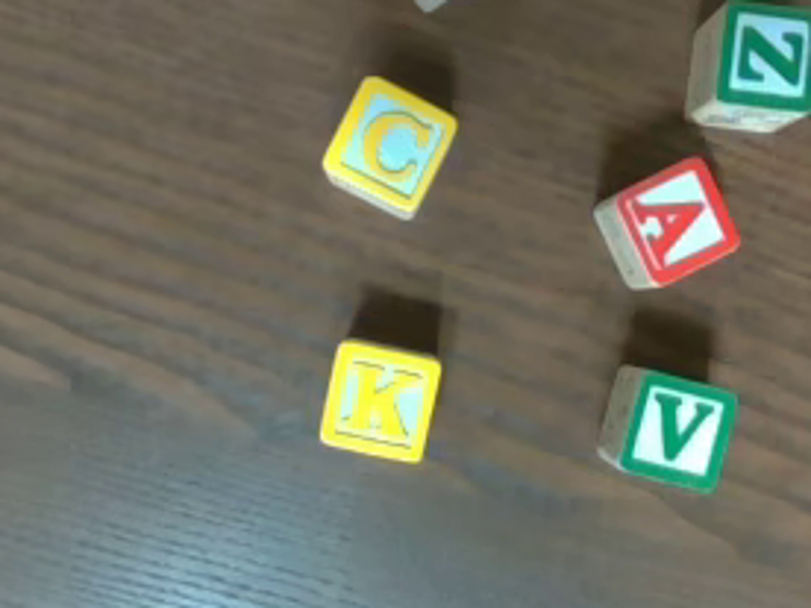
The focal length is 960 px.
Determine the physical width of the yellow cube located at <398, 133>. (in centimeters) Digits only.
3.0
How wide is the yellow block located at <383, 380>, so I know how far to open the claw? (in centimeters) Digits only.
2.8
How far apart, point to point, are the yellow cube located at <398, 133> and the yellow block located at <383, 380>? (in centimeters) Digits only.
7.0
